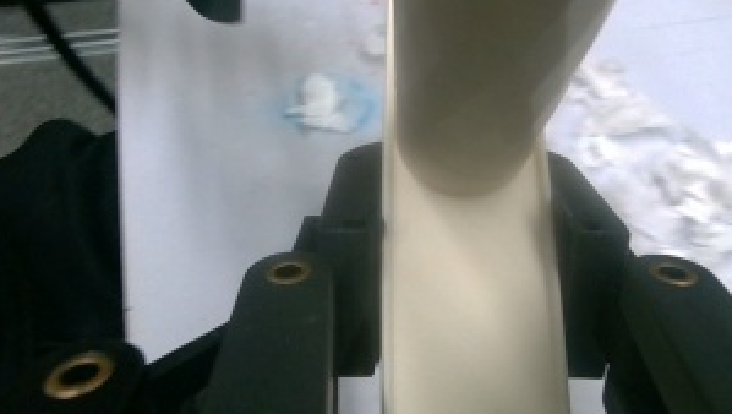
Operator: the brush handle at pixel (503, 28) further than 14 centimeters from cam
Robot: No
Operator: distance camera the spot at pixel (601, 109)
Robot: Around 30.0 centimeters
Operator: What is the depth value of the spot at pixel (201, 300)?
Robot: Around 22.4 centimeters
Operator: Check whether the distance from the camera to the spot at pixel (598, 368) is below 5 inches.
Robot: Yes
